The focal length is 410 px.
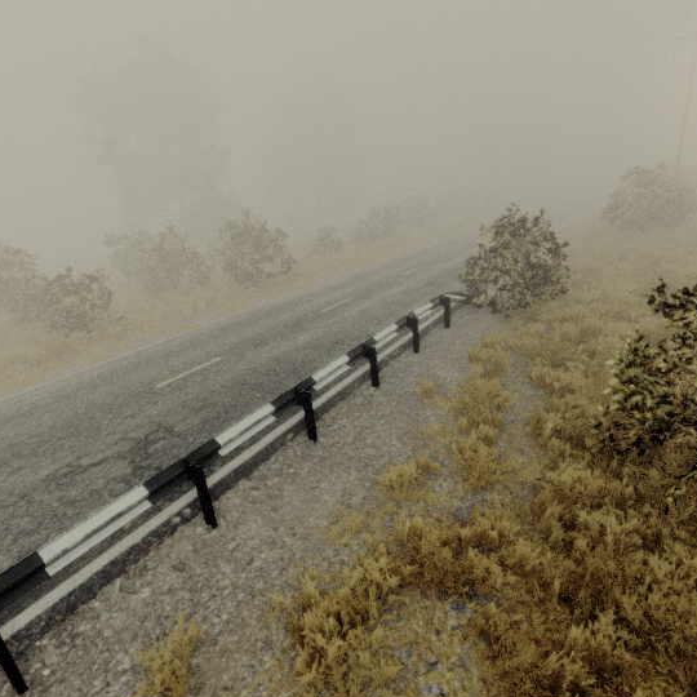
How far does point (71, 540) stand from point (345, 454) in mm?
3417

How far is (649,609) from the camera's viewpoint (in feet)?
10.6

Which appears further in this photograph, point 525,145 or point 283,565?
point 525,145

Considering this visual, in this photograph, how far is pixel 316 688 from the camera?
10.7 feet

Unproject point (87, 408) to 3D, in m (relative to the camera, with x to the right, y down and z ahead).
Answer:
(-5.16, 1.17, 8.12)

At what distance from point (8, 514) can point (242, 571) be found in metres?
3.38

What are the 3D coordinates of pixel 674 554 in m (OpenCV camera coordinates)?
(3.02, 1.91, 3.90)

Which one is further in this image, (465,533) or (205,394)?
(205,394)

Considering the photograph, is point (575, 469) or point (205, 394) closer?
point (575, 469)

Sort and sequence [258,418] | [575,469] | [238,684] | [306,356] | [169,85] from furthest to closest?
[169,85], [306,356], [258,418], [575,469], [238,684]

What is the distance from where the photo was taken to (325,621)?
3349 mm

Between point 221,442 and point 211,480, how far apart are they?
75 cm

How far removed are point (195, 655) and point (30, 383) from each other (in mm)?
10201

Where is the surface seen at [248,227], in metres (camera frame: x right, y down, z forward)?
(-5.22, -6.31, 21.33)

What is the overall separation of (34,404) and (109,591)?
6294 mm

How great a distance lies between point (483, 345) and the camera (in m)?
9.12

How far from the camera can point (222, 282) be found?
2170 cm

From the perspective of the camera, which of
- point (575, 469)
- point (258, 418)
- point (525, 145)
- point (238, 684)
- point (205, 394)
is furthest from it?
point (525, 145)

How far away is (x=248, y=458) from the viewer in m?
6.08

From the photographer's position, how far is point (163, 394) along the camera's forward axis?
836 cm

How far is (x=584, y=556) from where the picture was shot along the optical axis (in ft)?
12.2
